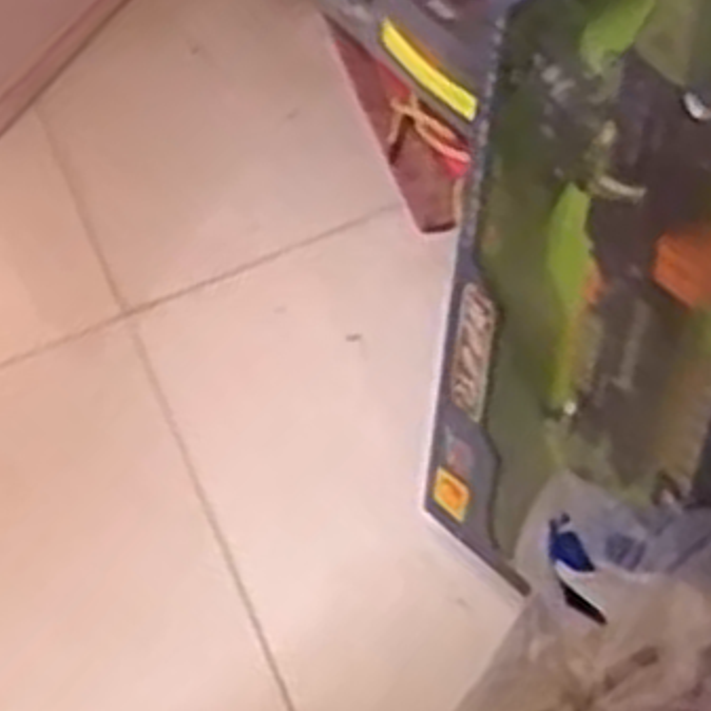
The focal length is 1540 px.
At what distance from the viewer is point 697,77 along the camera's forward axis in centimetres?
79.3

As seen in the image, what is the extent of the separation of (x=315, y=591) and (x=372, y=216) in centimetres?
39.1

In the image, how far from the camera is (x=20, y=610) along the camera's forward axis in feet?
3.779

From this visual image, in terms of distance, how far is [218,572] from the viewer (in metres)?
1.140

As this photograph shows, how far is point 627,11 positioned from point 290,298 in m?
0.588

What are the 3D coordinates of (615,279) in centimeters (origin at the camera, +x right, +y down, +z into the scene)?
(15.3, -4.5, 89.9)

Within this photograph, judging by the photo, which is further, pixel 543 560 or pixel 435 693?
pixel 435 693

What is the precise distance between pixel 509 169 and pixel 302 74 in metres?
0.555

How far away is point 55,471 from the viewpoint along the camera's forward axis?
1.225 meters

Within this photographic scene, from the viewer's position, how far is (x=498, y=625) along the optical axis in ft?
3.422

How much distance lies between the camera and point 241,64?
4.837 feet

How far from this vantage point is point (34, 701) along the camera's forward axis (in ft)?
3.621

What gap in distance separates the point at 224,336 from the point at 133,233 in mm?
187

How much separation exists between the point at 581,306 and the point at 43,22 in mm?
693

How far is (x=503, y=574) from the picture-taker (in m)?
1.058

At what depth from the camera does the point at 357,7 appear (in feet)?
3.465

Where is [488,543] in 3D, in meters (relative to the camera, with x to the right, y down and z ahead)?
(0.093, 0.130, 1.073)

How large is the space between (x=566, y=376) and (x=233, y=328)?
0.412 m

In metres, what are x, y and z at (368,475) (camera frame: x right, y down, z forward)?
(0.010, 0.089, 1.157)
